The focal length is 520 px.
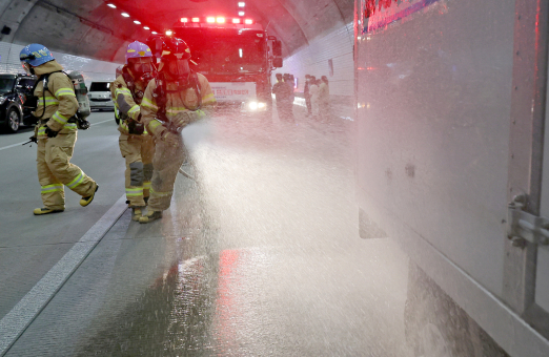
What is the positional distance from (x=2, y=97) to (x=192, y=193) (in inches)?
480

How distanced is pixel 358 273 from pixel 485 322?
2476 millimetres

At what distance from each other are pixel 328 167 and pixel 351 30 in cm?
1333

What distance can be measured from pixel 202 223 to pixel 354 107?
304 cm

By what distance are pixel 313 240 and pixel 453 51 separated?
11.1 feet

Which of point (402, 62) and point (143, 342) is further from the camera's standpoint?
point (143, 342)

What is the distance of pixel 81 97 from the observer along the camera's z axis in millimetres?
6525

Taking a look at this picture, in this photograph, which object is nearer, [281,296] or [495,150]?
[495,150]

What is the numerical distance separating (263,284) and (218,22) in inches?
392

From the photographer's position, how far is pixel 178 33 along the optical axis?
493 inches

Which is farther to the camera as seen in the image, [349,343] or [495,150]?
[349,343]

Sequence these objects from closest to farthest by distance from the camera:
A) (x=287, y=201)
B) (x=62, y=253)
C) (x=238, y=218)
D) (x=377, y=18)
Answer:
(x=377, y=18), (x=62, y=253), (x=238, y=218), (x=287, y=201)

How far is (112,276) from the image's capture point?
4.15m

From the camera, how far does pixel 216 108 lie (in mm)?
13811

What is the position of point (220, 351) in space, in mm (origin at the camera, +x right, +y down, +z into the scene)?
(-293, 940, 2867)

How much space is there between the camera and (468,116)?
5.04 feet

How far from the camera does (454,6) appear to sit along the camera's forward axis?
1636 mm

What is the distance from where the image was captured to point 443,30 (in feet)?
5.65

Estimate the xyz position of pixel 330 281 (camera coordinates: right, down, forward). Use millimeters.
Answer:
(408, 750, 3787)

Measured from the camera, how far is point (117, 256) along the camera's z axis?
4671 millimetres

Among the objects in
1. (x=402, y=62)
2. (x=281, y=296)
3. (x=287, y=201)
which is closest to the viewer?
(x=402, y=62)

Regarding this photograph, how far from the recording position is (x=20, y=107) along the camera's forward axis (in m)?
17.6

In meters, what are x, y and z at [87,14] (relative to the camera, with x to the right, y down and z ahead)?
(-11.06, -9.76, 31.35)
